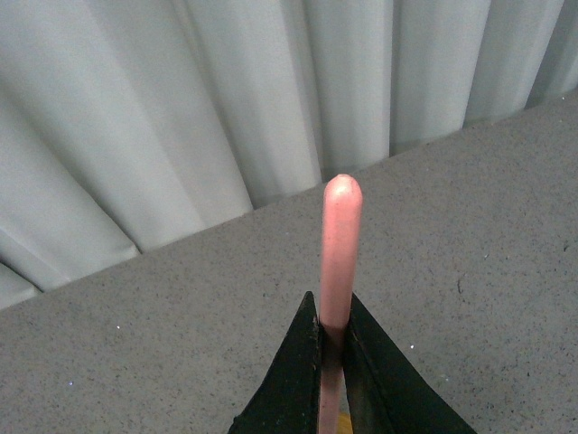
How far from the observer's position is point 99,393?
378 millimetres

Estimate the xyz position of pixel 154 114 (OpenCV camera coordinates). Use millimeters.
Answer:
(-136, -109, 362)

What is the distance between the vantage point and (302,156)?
482 mm

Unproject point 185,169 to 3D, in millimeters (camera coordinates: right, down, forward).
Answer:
(-122, -61, 423)

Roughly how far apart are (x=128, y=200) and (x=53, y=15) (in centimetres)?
21.5

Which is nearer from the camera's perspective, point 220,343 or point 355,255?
point 355,255

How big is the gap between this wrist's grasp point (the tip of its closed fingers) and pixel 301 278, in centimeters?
32.8

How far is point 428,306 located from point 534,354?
3.90 inches

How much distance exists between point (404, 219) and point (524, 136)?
23.0 cm

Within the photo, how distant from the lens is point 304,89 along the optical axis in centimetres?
42.1

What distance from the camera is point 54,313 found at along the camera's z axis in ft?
1.489

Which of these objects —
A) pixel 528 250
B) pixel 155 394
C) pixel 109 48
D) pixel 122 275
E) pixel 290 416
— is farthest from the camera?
pixel 122 275

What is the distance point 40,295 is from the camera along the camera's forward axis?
1.562 feet

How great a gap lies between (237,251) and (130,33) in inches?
10.48

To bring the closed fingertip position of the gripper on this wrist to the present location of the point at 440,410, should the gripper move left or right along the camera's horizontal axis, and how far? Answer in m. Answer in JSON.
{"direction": "right", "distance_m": 0.018}

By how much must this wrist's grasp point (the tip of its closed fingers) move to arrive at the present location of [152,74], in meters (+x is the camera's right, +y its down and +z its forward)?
(-0.138, -0.161, 0.237)

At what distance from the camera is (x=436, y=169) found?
1.638ft

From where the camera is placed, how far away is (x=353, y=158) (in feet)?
1.823

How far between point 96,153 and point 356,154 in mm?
352

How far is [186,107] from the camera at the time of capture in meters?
0.379

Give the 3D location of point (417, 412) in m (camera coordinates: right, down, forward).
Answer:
(0.022, 0.032, 0.060)

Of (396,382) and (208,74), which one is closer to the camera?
(396,382)

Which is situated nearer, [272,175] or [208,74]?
[208,74]

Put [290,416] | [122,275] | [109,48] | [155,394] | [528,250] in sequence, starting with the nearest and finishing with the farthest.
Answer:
[290,416]
[109,48]
[155,394]
[528,250]
[122,275]

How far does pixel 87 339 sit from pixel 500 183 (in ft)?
1.801

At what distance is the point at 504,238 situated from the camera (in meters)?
0.411

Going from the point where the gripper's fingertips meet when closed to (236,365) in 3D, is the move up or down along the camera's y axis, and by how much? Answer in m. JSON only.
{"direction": "down", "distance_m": 0.127}
